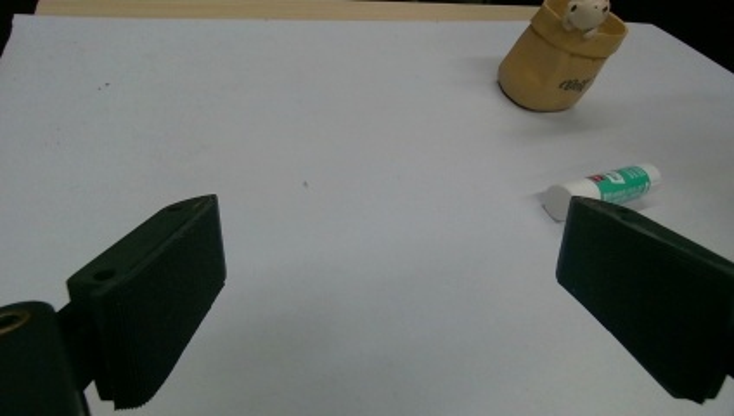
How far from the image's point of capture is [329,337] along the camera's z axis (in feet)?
0.60

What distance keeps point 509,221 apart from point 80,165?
10.72 inches

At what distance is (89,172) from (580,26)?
36.1 cm

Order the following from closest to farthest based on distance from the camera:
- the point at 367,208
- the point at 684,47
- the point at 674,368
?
the point at 674,368 < the point at 367,208 < the point at 684,47

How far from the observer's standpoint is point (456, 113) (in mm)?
328

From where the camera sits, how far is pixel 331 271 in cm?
20.8

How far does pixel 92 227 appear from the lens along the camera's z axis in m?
0.20

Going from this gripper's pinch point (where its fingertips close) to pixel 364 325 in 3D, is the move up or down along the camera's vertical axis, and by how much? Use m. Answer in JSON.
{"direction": "down", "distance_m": 0.057}

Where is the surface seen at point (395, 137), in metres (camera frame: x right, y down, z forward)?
(0.022, -0.055, 0.291)

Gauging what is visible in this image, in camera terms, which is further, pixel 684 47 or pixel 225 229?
pixel 684 47

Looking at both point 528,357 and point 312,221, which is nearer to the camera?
point 528,357

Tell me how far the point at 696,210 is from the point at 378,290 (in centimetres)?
28.1

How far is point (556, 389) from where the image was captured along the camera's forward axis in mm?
188

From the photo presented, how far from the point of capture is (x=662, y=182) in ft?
1.04

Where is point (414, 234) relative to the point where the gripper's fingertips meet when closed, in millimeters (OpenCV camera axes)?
(20, 14, 122)

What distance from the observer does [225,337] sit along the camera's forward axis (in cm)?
17.5

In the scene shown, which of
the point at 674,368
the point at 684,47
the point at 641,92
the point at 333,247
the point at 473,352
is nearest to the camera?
the point at 674,368

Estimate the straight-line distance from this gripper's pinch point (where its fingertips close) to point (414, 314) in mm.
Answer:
105

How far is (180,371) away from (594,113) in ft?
1.33

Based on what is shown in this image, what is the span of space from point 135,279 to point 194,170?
190 mm

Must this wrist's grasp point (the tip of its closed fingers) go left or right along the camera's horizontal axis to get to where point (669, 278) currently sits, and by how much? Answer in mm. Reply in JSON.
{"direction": "right", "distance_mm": 46}

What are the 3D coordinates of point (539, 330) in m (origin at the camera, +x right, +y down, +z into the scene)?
(0.096, 0.068, 0.208)

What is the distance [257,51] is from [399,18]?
0.695ft

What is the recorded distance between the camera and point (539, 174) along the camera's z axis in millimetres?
295

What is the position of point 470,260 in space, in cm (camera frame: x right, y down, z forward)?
(6.3, 3.2, 22.9)

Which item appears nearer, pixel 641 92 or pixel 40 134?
pixel 40 134

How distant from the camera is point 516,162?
0.981 feet
